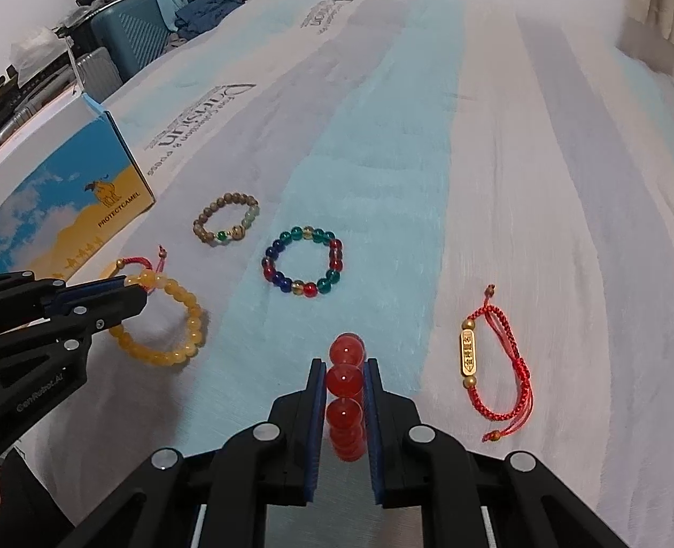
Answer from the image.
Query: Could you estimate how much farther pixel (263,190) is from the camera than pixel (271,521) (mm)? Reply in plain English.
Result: Around 150 millimeters, I think.
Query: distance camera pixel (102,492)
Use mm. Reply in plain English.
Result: It's 156 millimeters away.
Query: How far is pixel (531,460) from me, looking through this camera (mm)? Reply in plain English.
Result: Estimated at 58 millimeters.
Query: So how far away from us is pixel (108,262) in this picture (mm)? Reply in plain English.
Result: Somewhere near 271 millimeters.
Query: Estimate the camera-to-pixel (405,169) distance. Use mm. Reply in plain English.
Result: Roughly 308 millimeters from the viewpoint.
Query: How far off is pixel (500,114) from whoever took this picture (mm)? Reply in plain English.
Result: It's roughly 380 millimeters from the lens.
